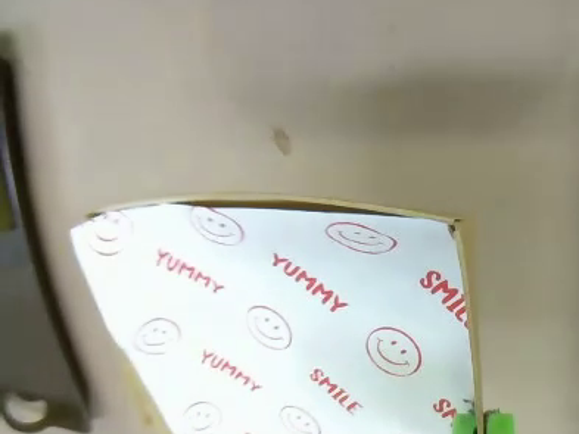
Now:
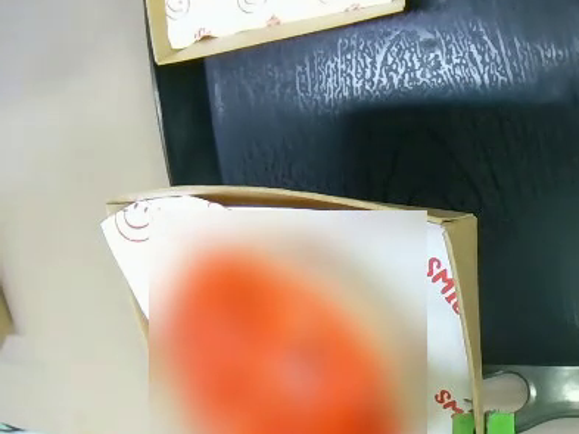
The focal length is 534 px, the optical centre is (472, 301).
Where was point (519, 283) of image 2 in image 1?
out of view
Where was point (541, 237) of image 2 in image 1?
out of view
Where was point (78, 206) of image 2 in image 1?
hidden
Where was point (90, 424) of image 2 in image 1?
out of view
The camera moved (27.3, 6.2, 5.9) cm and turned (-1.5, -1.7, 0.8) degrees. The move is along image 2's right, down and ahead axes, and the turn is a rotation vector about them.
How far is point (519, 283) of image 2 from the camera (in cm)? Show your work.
In image 1: out of view, so can't triangulate
Estimated depth ≈ 28.5 cm
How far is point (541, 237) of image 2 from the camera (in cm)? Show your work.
In image 1: out of view, so can't triangulate
Estimated depth ≈ 27.2 cm
